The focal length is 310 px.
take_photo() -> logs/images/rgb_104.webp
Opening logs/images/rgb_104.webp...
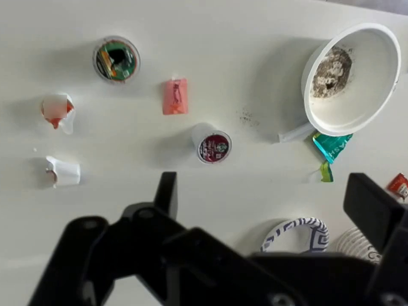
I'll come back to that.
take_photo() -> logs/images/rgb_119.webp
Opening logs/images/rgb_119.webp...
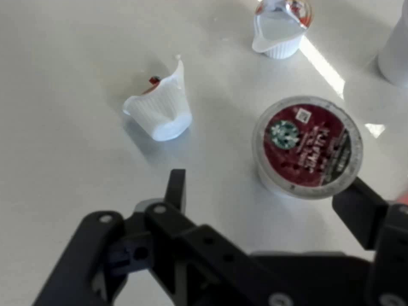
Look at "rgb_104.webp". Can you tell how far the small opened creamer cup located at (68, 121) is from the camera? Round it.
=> The estimated depth of the small opened creamer cup located at (68, 121) from the camera is 35 centimetres.
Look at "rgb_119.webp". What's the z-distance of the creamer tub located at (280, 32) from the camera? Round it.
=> Measured from the camera, the creamer tub located at (280, 32) is 18 centimetres away.
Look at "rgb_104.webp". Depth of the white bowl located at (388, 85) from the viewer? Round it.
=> The picture puts the white bowl located at (388, 85) at a depth of 45 centimetres.
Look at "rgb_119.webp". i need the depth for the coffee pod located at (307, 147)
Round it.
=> Looking through the camera, the coffee pod located at (307, 147) is about 15 centimetres away.
